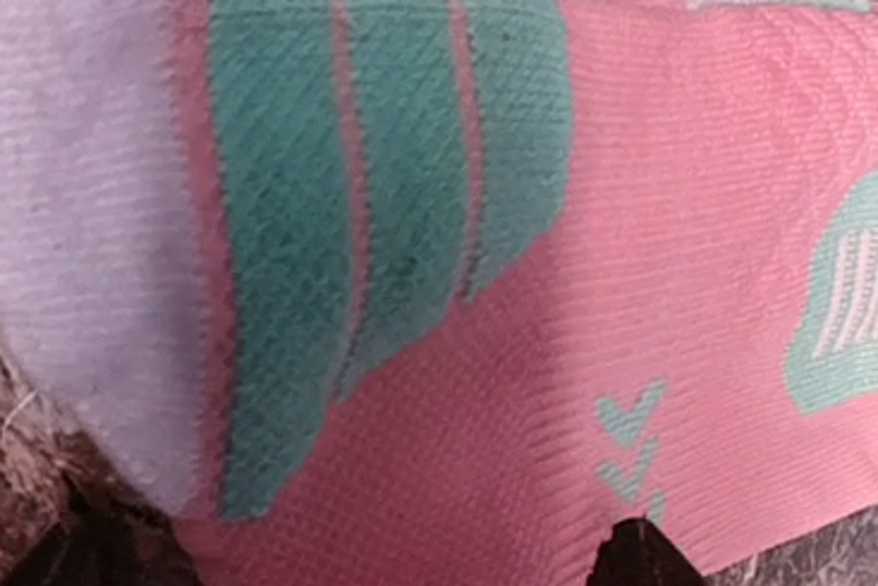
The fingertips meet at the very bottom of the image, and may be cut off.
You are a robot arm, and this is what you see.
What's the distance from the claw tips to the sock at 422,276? around 30 millimetres
